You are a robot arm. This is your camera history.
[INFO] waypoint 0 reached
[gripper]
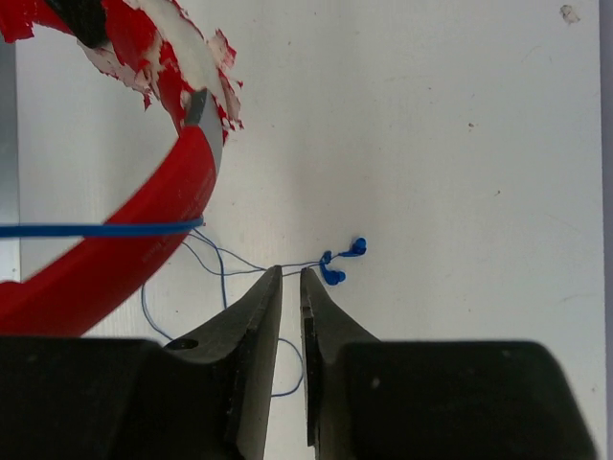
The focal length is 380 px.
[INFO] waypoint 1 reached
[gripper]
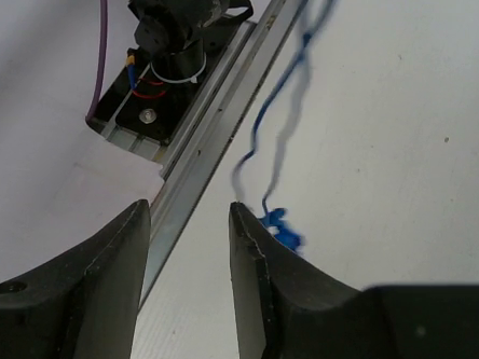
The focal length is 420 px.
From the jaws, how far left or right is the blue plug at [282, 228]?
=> 7.8 centimetres to the right.
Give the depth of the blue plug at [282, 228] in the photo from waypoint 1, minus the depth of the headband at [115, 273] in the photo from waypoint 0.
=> 32.1 centimetres.
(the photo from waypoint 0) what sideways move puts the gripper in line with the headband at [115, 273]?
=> 3.8 centimetres to the left.
